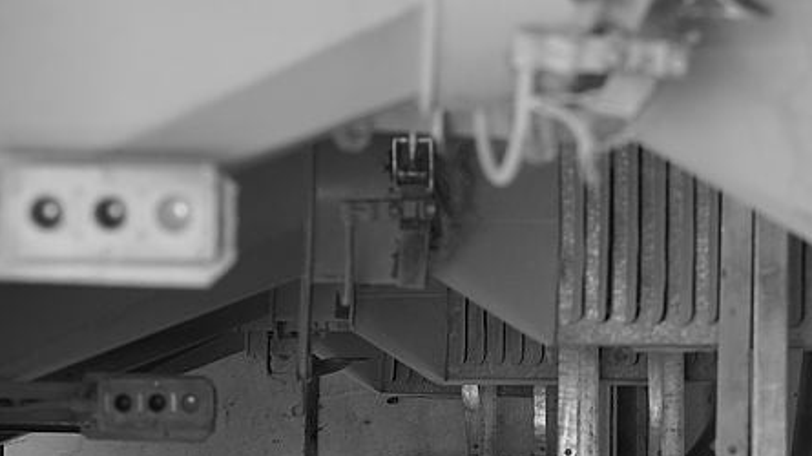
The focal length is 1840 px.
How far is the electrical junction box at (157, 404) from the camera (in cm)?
434.4
